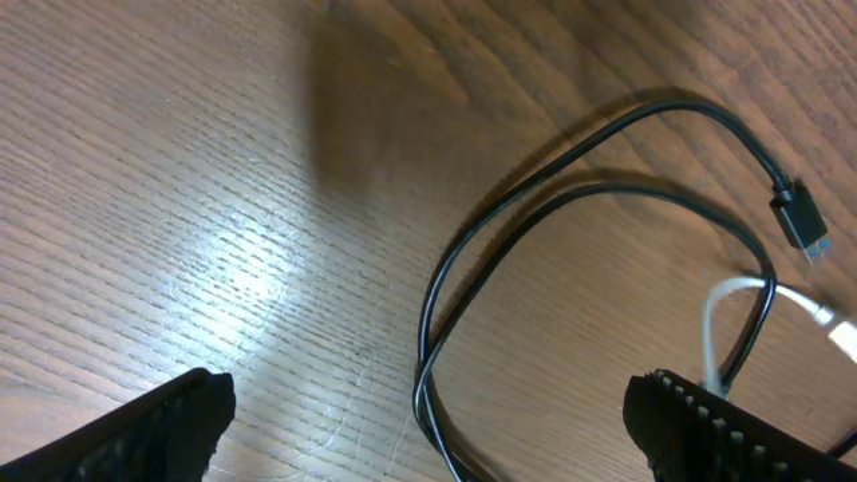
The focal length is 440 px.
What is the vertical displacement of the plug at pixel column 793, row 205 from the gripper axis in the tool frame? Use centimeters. Up by 0.1 centimetres.
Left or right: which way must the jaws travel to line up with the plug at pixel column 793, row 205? Right.
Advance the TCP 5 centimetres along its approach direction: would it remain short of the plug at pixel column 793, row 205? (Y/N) Y.
